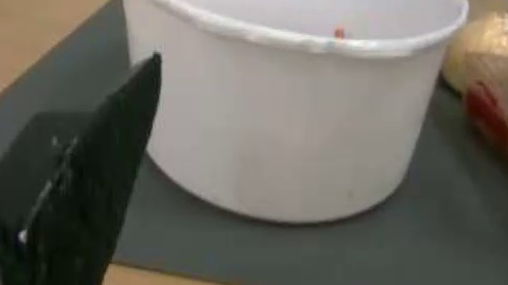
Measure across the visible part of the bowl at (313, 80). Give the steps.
True span: about 16.9 cm
Edge pixels: (128, 42), (428, 105)
Apparent span = sqrt((428 - 128)^2 + (105 - 42)^2) = 307 px
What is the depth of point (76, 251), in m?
0.090
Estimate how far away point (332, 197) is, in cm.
28.0
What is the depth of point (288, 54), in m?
0.235
